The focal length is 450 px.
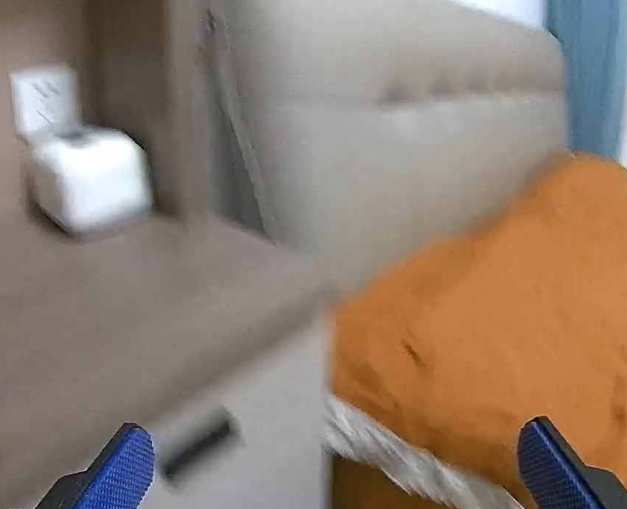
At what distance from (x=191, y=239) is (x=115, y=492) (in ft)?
1.224

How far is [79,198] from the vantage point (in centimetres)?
43.9

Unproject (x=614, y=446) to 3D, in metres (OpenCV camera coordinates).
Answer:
(0.424, 0.260, 0.488)

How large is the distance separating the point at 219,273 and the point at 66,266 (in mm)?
163

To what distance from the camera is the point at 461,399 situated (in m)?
0.601

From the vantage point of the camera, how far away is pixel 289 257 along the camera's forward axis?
0.408m

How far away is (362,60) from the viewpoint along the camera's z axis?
0.696 metres

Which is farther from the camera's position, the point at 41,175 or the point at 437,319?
the point at 437,319

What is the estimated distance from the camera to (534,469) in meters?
0.090

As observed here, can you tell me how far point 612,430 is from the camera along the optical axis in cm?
51.7

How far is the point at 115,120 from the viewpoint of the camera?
1.716 ft

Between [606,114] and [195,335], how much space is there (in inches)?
80.79

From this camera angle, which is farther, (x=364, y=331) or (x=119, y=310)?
(x=364, y=331)

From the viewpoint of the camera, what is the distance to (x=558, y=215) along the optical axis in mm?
1164

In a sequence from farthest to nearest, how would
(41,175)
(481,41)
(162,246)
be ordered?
(481,41), (41,175), (162,246)

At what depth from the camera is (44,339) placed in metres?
0.297

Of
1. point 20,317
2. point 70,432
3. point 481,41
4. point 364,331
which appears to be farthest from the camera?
point 481,41

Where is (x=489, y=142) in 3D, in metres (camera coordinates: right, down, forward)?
(0.456, -0.302, 1.100)

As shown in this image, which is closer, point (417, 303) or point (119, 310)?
point (119, 310)

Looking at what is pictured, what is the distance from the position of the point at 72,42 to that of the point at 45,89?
73 mm

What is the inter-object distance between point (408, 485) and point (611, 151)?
1.824m

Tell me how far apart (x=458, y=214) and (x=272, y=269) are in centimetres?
72.7

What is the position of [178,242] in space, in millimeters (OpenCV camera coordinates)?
(-134, -14, 437)
